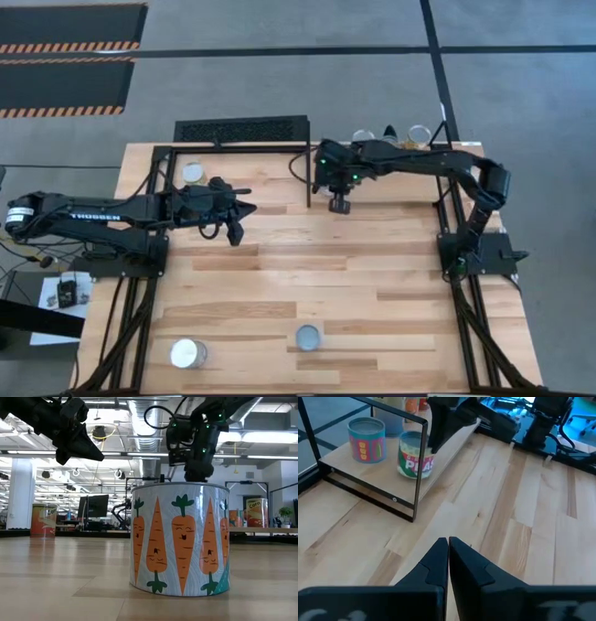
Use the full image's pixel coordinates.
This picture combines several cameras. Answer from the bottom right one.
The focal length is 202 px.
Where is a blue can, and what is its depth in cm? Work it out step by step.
Pixel: (366, 439)
Edge pixels: (366, 416), (368, 463)
Span in the image = sqrt((368 - 366)^2 + (463 - 416)^2) = 47 px
Real span ≈ 8.3 cm
Distance = focal length * real span / span in the image = 202 * 8.3 / 47 = 35.7 cm
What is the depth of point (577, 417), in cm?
320.6
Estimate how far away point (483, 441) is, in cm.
58.4
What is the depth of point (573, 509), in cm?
44.2
